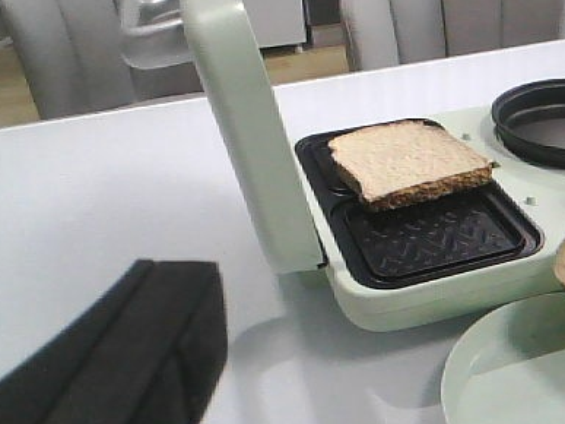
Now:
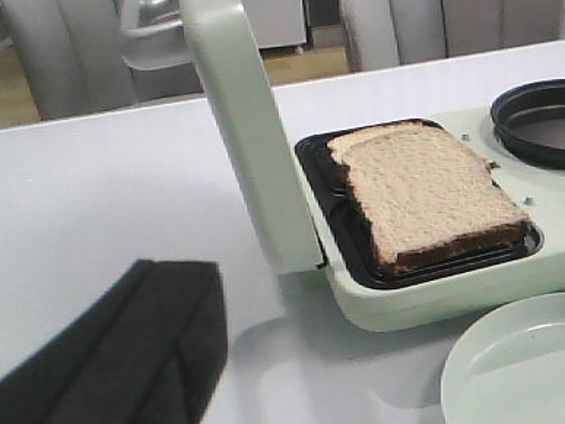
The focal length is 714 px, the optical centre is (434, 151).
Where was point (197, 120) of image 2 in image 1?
[197, 119]
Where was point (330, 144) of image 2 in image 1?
[331, 143]
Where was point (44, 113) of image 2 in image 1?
[44, 112]
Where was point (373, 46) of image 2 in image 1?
[373, 45]
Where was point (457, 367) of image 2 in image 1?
[457, 368]
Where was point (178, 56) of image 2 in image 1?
[178, 55]
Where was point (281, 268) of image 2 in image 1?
[280, 267]
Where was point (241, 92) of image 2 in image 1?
[241, 91]
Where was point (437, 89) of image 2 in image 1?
[437, 89]
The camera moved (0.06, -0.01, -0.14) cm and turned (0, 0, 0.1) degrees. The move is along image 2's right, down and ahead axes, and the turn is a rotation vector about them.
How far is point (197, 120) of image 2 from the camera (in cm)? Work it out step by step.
Same point in image 1: (197, 119)
Lens distortion: small
Without the rotation = (197, 119) rotated by (0, 0, -0.1) degrees = (197, 119)
Parallax in y = 119 - 120 = -1 px, too small to triangulate
Depth by eye ~ 84.3 cm
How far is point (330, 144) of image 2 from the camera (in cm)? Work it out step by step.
Same point in image 1: (331, 143)
Lens distortion: small
Without the rotation = (331, 143) rotated by (0, 0, -0.1) degrees = (331, 143)
Parallax in x = 331 - 330 = 1 px, too small to triangulate
Depth by eye ~ 62.1 cm
